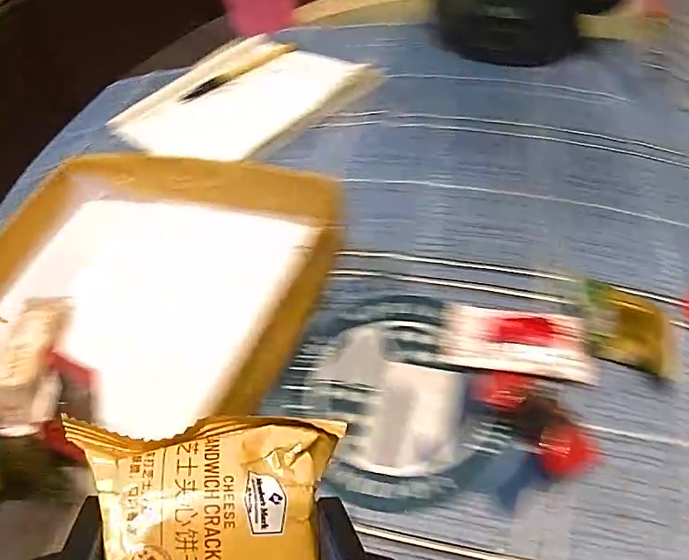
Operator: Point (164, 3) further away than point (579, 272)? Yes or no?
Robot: yes
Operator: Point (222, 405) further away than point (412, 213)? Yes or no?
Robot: no
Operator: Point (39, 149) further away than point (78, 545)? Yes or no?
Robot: yes
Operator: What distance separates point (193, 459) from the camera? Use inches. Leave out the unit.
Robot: 4
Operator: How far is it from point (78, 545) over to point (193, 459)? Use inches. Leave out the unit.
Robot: 1
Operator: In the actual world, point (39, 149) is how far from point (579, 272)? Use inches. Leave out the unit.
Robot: 52
